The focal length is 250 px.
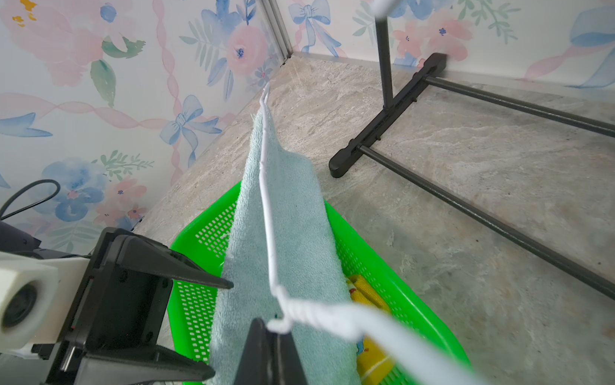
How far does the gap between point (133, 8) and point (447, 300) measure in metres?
0.741

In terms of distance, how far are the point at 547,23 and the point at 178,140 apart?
2.503ft

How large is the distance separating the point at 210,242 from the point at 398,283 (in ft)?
0.997

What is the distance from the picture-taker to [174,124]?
2.098 ft

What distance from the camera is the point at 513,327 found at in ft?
1.022

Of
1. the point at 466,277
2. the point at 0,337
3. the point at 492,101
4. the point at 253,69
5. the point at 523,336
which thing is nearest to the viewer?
the point at 0,337

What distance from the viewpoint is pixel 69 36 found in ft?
1.390

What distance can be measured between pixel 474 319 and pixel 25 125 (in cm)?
79.5

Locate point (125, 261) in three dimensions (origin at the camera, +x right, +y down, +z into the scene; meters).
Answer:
(-0.126, 0.044, 0.159)

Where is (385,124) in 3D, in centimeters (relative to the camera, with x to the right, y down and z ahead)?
(14.1, -11.9, 49.4)

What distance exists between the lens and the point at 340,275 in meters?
0.299

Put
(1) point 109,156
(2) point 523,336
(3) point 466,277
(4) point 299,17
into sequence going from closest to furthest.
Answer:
(2) point 523,336
(3) point 466,277
(1) point 109,156
(4) point 299,17

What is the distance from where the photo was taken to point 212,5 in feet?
1.967

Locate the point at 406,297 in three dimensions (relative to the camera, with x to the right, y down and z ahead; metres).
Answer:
(0.095, 0.096, 0.262)

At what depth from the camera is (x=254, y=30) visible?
2.328 ft

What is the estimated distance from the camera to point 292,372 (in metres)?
0.068

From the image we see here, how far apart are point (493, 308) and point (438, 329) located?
12.7 cm

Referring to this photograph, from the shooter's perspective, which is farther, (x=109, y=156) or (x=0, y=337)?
(x=109, y=156)

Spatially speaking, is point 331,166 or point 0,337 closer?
point 0,337

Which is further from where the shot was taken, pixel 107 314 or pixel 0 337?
pixel 107 314

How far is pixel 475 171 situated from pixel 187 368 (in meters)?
0.439

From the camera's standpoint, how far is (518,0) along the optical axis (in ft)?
1.372

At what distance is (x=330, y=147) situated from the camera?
526mm
